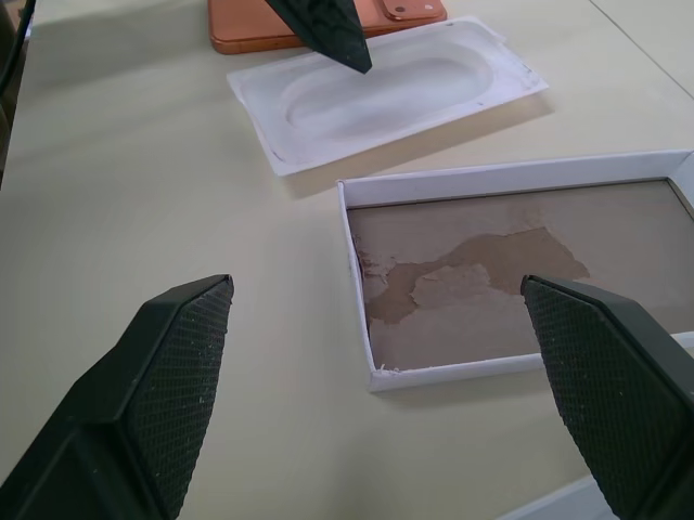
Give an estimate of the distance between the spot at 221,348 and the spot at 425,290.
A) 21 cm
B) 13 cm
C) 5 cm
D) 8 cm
B) 13 cm
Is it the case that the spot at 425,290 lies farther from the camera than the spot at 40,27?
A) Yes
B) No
B) No
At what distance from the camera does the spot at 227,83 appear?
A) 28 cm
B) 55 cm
A) 28 cm
